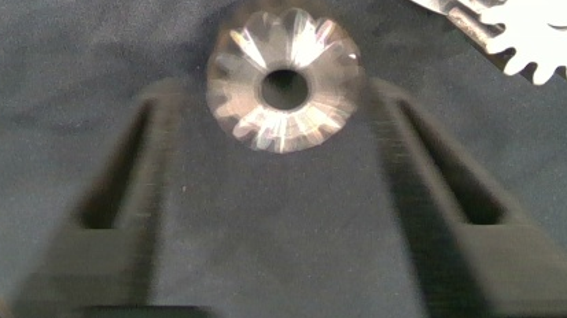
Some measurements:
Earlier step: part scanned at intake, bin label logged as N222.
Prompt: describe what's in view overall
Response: A shiny metal bevel gear with a dark center hole sits near the top middle, on a dark surface. Two blurry dark gripper fingers come in from the left and right sides. Part of another toothed metal piece shows in the top right corner.

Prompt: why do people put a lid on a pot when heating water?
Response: It traps heat and steam so the water boils faster.

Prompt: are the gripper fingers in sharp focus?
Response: no, they're blurry

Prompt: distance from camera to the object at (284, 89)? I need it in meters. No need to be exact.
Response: I'd say 0.11 metres.

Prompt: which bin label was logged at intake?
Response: N222

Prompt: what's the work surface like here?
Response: It's a dark, fairly plain surface that looks like cloth or a mat.

